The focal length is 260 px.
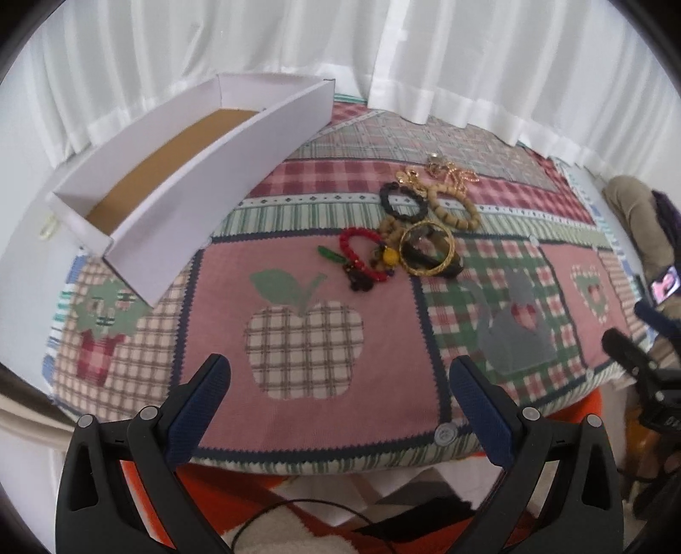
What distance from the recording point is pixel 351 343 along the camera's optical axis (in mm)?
239

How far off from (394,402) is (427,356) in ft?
0.182

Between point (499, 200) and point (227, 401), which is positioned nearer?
point (227, 401)

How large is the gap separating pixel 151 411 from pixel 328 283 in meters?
0.221

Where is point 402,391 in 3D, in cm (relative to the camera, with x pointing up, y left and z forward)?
(-9.6, -5.6, 21.4)

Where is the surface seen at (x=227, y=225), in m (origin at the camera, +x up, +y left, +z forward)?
(0.072, 0.141, 0.308)

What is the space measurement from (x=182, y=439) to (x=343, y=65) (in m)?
0.754

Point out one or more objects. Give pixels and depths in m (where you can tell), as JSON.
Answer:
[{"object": "brown floor", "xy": [164, 160], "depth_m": 0.383}, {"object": "gold bangle", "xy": [427, 254]}, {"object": "patchwork checked quilt", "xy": [305, 409], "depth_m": 0.202}, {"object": "black beaded bracelet", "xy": [402, 200]}, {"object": "tangled gold chain", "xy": [451, 172]}, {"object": "red beaded bracelet", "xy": [362, 256]}]

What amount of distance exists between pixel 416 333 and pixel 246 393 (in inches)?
6.71

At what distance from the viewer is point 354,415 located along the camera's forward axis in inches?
7.94

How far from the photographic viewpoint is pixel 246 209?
325 millimetres

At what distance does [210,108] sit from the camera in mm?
480

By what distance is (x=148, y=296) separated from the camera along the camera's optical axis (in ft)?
0.745

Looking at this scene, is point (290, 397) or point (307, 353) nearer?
point (290, 397)

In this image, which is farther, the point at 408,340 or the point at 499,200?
the point at 499,200

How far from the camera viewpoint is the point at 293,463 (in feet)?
0.583

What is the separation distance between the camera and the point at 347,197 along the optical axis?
0.347 m

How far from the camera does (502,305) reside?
0.274m
